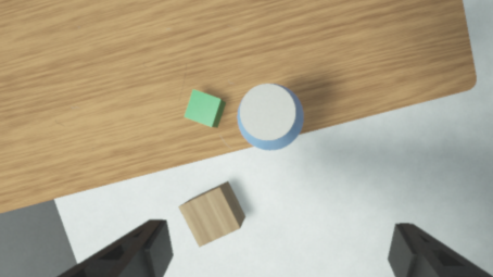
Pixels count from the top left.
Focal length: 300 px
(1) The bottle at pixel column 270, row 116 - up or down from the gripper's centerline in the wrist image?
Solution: Direction: up.
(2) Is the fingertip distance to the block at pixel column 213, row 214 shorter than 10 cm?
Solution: No.
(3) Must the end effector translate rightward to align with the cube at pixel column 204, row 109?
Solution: No.
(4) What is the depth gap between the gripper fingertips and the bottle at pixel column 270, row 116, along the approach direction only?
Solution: 7.3 cm along the approach axis.
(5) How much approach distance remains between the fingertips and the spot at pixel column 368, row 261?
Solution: Looks like 14.7 cm.
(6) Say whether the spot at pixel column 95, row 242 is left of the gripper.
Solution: Yes.
